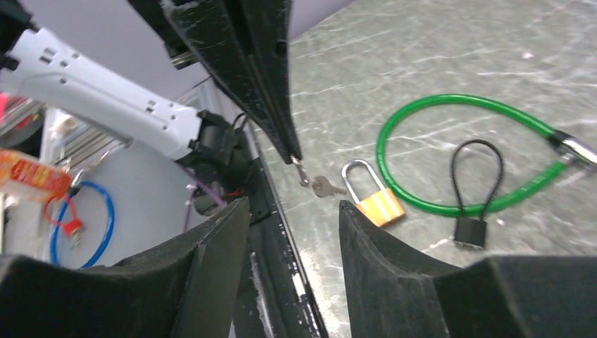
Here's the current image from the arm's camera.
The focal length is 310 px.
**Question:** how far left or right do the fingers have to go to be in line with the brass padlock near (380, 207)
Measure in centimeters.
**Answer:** 10.9 cm right

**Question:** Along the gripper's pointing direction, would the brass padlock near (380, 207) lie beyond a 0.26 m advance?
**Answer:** nope

